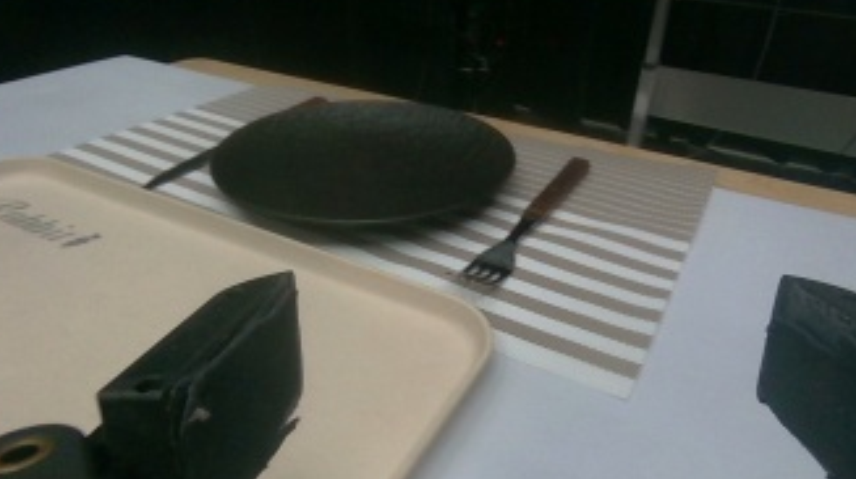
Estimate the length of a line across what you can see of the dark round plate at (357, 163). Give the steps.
Physical span ≈ 20.1 cm
Edges: (213, 163), (514, 163)
Span in pixels = 514 - 213 = 301 px
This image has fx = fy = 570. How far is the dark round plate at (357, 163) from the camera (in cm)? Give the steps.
Distance = focal length × physical span / span in pixels = 570 × 20.1 / 301 = 38.1 cm
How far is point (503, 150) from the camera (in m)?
0.416
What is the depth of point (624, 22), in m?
1.773
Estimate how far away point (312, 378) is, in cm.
24.7
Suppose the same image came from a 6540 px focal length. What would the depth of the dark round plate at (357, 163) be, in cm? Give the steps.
Distance = focal length × physical span / span in pixels = 6540 × 20.1 / 301 = 436.7 cm
